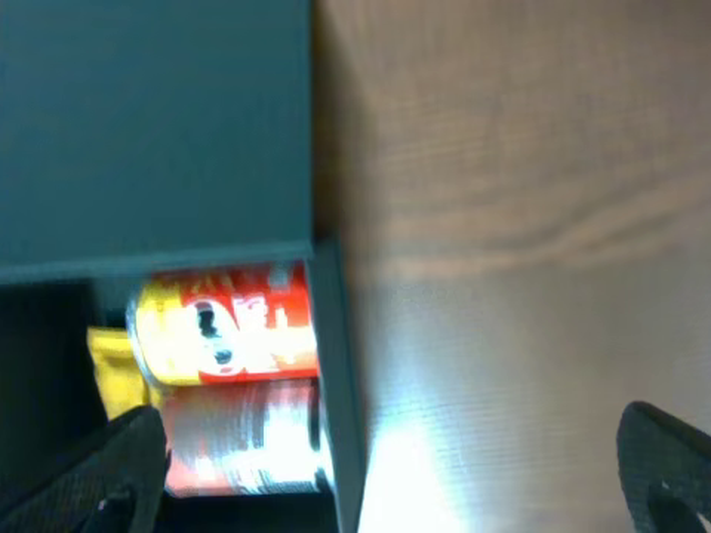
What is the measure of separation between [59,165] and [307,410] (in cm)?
18.9

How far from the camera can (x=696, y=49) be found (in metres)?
0.265

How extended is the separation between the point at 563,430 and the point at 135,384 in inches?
11.11

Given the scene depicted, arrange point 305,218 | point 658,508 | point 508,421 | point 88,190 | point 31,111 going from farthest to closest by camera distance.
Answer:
point 508,421, point 31,111, point 88,190, point 305,218, point 658,508

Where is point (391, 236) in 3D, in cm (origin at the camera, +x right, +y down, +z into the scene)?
(2.4, -1.9, 30.7)

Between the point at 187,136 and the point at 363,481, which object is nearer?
the point at 187,136

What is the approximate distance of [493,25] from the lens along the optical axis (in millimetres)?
277

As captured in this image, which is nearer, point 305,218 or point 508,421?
point 305,218

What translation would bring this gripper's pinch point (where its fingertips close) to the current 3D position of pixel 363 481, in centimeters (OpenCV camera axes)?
(0.1, 11.5, 23.9)

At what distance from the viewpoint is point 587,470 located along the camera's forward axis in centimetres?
32.0

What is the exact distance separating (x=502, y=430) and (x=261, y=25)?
11.63 inches

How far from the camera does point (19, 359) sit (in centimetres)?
30.4

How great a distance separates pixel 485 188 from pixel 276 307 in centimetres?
14.6

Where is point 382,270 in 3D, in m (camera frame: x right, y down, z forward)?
(0.018, 0.002, 0.311)

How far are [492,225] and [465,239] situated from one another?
1.9cm

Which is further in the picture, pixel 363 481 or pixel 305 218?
pixel 363 481

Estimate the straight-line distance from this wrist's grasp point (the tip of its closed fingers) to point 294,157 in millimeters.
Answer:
179

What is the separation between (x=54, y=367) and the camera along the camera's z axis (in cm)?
32.9

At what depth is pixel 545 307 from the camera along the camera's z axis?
0.303 m

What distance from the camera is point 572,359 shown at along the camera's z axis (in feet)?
1.007

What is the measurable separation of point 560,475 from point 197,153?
0.310 m

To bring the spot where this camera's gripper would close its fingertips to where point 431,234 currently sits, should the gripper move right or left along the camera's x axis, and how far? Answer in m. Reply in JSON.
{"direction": "right", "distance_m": 0.043}

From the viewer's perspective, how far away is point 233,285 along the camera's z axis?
261mm

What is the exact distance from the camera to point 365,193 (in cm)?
30.4

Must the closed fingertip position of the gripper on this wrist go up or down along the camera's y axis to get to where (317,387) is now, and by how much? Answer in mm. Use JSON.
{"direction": "down", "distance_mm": 35}

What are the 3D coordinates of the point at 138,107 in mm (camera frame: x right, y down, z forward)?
(-119, -88, 270)

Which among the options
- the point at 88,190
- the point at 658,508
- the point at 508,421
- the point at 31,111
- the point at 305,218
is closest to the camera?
the point at 658,508
